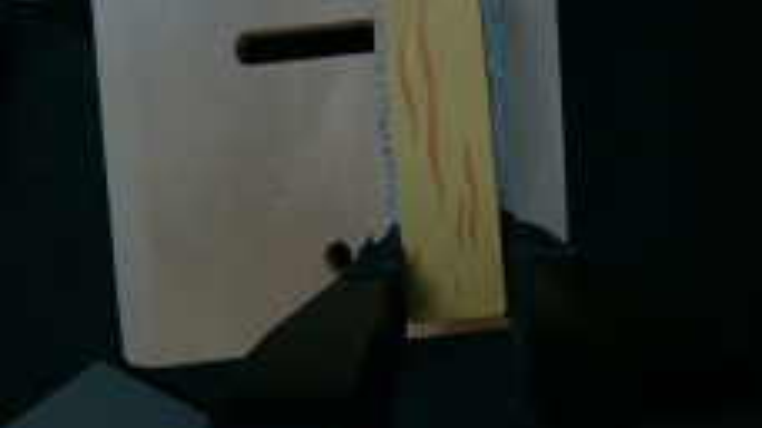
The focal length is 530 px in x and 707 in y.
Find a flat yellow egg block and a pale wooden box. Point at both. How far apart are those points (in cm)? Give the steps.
Flat yellow egg block: at (442, 108), depth ~ 12.3 cm
Pale wooden box: at (319, 41), depth ~ 17.8 cm
Offset across the image ~ 4.6 cm
Depth offset = 17.8 - 12.3 = 5.5 cm
Total distance = sqrt(offset across the image**2 + depth offset**2) = sqrt(4.6**2 + 5.5**2) = 7.2 cm
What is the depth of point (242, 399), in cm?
7.6
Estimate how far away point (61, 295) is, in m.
0.269
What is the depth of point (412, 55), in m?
0.123
